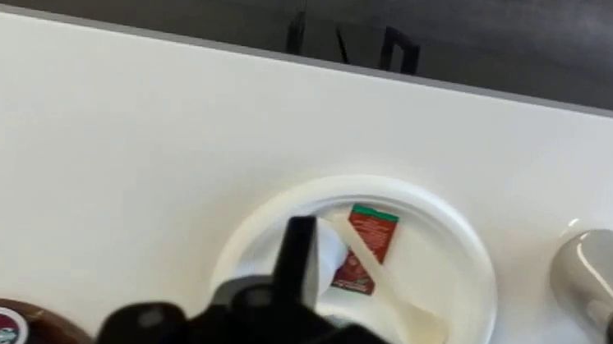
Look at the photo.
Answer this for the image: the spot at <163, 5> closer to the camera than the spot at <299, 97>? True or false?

False.

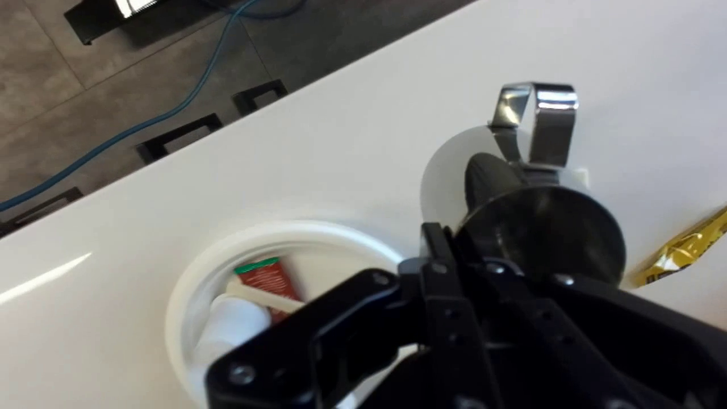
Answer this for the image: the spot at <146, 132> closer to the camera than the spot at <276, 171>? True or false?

False.

